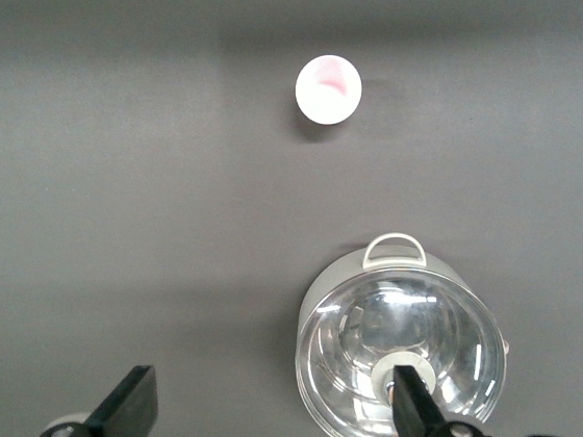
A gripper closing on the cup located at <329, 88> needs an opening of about 8 centimeters.
